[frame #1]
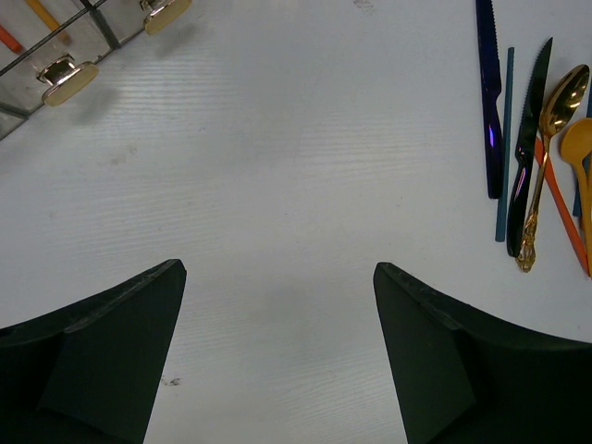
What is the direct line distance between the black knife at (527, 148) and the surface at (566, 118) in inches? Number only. 1.6
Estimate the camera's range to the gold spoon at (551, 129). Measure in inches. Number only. 13.7
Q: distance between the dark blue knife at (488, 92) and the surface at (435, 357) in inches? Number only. 12.9
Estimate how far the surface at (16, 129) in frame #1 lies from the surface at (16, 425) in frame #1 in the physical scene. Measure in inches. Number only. 10.1
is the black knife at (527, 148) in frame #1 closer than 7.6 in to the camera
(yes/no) no
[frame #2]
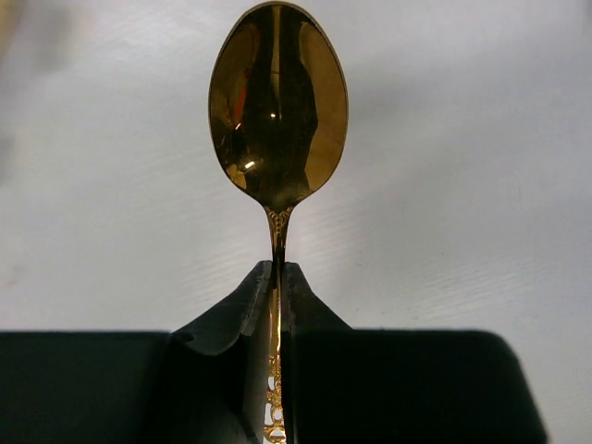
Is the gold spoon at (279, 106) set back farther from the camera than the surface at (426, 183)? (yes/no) no
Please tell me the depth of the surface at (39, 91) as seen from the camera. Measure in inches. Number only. 7.9
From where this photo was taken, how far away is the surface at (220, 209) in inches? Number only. 8.9
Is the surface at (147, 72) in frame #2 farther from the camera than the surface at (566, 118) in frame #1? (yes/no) no
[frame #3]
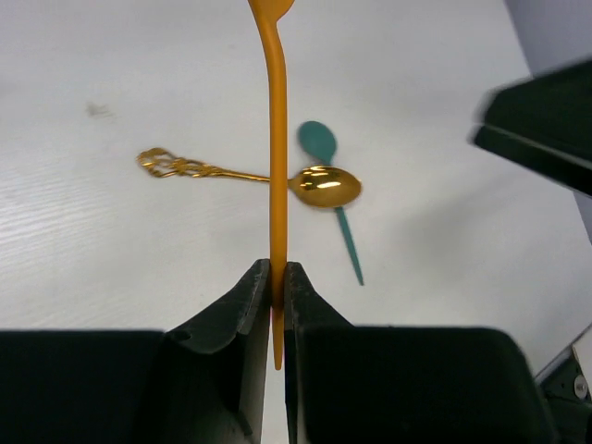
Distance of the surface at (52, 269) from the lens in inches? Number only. 10.2
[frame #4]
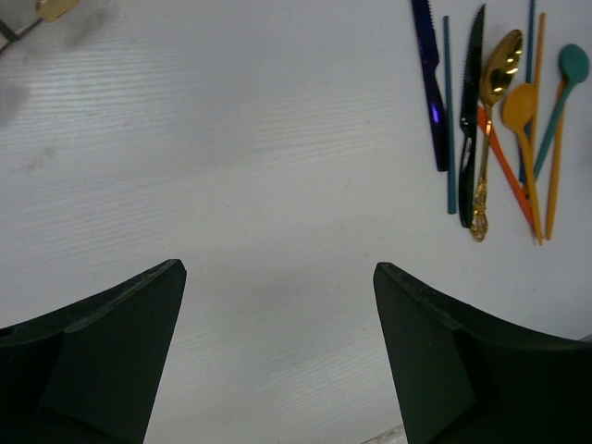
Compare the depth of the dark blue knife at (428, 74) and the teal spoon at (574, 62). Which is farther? teal spoon
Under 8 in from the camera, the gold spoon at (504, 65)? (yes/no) no
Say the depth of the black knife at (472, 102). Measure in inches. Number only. 13.8
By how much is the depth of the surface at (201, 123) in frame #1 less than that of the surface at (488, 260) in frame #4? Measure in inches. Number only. 4.2
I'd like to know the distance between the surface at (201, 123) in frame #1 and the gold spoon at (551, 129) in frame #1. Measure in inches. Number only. 13.0
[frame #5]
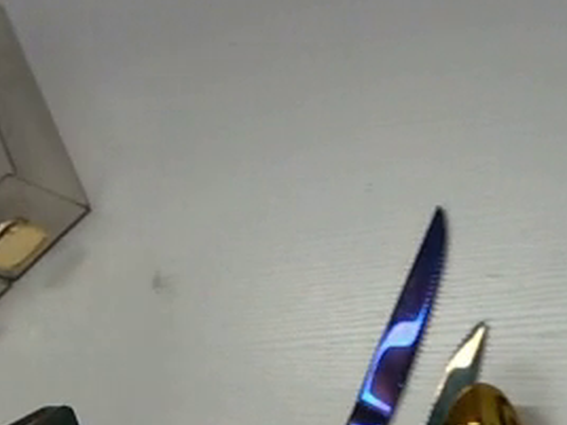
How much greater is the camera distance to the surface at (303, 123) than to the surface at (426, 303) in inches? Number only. 3.1
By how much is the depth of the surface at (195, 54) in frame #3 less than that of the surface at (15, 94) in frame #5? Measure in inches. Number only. 9.8
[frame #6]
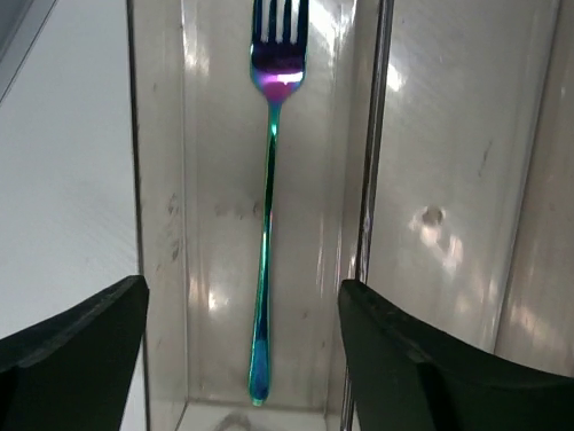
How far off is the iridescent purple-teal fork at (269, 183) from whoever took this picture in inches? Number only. 8.1
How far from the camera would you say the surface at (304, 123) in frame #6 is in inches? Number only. 7.8
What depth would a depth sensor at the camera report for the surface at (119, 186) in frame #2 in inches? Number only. 8.7
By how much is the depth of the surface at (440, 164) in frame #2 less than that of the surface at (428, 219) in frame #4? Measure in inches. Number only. 5.7
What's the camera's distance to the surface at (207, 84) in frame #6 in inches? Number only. 7.8
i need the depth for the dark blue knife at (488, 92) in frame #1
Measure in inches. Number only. 13.2
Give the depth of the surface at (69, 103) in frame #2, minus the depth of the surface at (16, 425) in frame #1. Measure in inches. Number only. 5.4
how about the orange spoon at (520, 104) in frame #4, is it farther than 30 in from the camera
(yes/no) no
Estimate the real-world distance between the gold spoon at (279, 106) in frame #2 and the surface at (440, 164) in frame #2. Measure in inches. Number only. 5.3
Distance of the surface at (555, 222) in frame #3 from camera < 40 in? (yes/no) yes
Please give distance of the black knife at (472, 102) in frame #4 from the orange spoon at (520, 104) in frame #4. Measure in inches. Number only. 2.2
